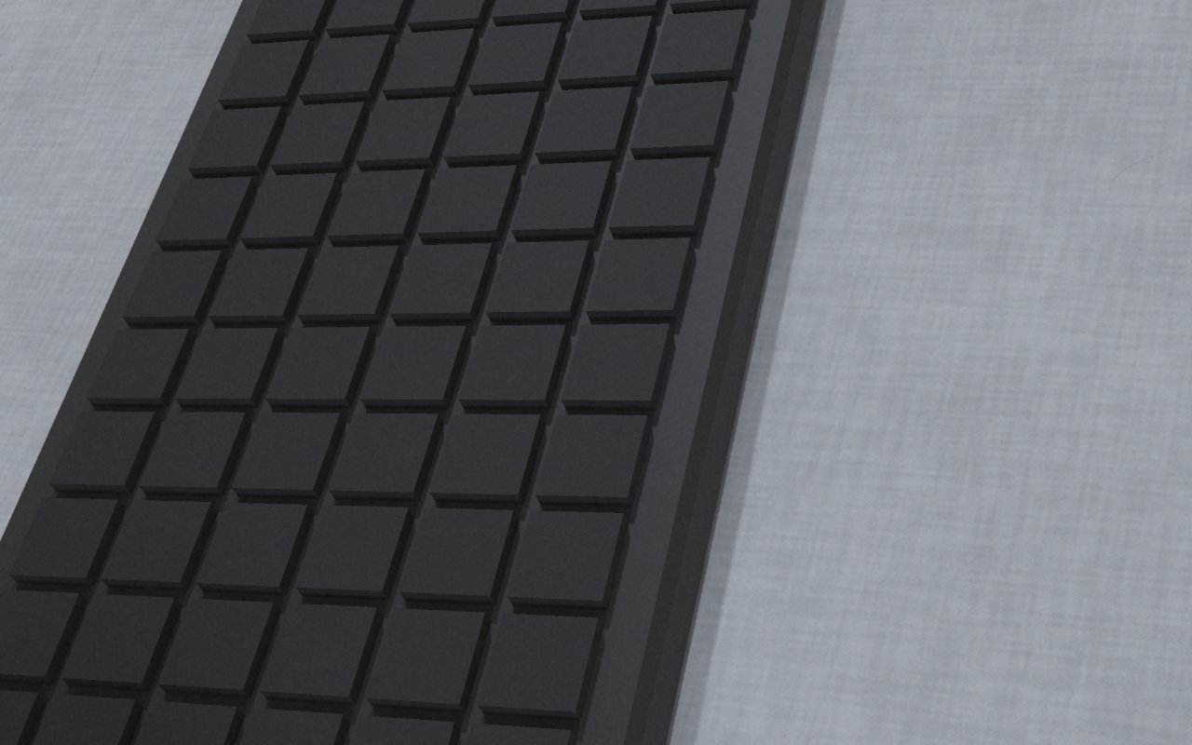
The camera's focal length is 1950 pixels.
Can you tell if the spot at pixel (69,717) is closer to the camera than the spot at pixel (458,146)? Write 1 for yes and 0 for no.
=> 1
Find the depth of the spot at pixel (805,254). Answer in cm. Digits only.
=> 35.4
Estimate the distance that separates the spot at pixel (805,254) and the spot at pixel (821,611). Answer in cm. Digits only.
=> 7.5
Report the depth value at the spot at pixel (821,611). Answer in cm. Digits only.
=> 30.8
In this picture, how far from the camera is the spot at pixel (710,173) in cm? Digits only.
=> 35.2
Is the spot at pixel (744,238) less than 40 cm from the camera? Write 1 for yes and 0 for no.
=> 1
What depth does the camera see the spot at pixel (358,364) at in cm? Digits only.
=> 34.7
